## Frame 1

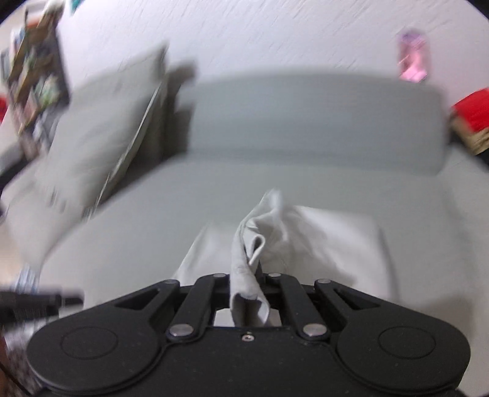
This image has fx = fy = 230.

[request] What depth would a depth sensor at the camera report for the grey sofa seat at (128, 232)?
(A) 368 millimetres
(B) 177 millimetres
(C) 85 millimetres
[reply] (A) 368 millimetres
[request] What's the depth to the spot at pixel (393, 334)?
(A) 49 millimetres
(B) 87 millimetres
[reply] (A) 49 millimetres
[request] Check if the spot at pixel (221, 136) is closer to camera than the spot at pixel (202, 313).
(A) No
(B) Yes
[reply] (A) No
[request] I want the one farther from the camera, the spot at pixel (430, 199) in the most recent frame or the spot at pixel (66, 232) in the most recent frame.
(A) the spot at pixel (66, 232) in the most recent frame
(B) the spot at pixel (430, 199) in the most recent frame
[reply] (A) the spot at pixel (66, 232) in the most recent frame
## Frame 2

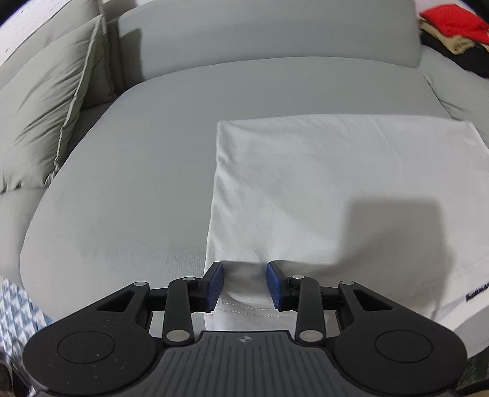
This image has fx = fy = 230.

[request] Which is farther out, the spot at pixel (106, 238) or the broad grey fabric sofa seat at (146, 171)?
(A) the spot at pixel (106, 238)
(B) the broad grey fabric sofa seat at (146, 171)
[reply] (B) the broad grey fabric sofa seat at (146, 171)
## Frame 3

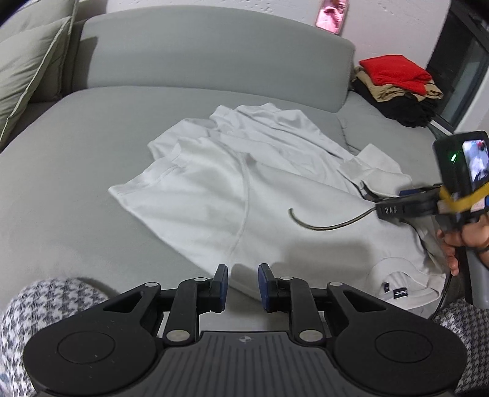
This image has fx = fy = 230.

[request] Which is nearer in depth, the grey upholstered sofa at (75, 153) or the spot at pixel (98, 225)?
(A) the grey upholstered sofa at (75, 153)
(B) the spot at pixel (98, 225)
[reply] (B) the spot at pixel (98, 225)
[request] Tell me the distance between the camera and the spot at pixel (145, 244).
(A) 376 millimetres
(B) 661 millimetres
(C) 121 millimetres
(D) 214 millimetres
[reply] (D) 214 millimetres
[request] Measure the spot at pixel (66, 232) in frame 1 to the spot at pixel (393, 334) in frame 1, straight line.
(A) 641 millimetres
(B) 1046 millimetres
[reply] (A) 641 millimetres
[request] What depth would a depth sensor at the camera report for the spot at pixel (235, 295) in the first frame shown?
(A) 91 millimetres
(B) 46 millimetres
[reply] (A) 91 millimetres
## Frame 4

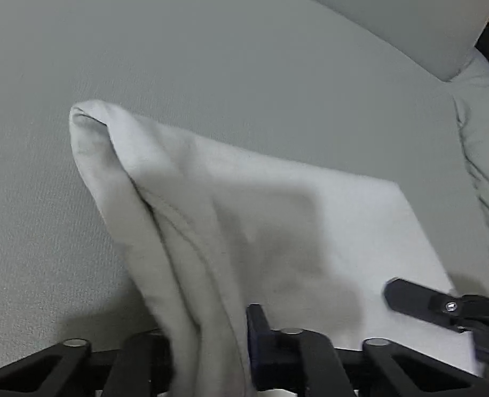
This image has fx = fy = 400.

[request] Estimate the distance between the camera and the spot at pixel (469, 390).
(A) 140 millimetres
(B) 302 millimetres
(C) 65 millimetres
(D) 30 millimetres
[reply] (C) 65 millimetres
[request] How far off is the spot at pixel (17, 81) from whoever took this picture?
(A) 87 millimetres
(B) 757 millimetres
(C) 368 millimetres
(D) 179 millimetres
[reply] (D) 179 millimetres
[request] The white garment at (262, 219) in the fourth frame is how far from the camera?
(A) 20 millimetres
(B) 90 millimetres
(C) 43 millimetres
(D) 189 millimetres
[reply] (D) 189 millimetres
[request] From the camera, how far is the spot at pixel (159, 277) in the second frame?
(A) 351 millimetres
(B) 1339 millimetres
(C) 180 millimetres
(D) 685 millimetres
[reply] (C) 180 millimetres
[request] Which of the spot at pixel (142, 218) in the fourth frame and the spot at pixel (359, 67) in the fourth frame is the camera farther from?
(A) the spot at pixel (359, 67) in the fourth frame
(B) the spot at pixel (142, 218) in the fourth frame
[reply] (A) the spot at pixel (359, 67) in the fourth frame
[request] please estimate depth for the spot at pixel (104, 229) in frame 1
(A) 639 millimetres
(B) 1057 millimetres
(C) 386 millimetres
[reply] (C) 386 millimetres
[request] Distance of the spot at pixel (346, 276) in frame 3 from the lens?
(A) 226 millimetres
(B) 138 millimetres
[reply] (A) 226 millimetres
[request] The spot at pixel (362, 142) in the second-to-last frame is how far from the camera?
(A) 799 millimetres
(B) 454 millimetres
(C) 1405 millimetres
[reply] (B) 454 millimetres
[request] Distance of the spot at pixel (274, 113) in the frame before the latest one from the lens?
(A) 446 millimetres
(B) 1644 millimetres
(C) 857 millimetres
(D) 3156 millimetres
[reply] (A) 446 millimetres
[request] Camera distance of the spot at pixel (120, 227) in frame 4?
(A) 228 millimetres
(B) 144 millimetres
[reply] (B) 144 millimetres
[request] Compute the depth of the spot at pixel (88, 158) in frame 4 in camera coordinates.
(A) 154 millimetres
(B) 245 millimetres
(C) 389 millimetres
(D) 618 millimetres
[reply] (A) 154 millimetres
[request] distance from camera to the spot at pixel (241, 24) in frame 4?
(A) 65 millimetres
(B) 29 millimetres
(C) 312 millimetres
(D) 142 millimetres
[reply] (C) 312 millimetres
